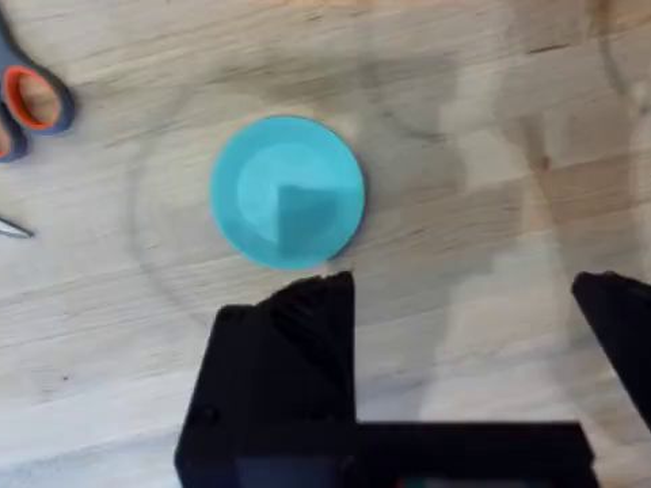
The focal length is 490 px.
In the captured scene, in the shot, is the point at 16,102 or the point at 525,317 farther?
the point at 525,317

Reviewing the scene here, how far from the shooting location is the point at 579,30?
1.189 feet

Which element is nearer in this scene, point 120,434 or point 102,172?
point 102,172

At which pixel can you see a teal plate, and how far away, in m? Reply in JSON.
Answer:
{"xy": [285, 190], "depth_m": 0.376}

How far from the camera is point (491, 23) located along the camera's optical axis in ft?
1.182

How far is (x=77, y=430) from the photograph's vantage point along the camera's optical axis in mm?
417

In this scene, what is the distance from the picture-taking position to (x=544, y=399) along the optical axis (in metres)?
0.422

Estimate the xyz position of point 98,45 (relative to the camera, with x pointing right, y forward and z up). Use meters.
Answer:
(-0.159, 0.359, 0.140)

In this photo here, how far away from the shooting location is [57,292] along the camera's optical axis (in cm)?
39.3

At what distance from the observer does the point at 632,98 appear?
37.3 cm

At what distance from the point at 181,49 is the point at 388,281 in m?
0.232

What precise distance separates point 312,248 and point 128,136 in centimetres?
15.8

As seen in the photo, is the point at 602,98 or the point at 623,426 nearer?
the point at 602,98

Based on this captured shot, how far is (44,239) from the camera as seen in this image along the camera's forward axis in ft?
1.264

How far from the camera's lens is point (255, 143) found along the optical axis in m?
0.368

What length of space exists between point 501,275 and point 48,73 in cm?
36.9

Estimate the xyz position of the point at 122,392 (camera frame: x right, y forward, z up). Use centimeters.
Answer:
(-16.4, 41.1, -12.1)

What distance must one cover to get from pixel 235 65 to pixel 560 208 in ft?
0.901
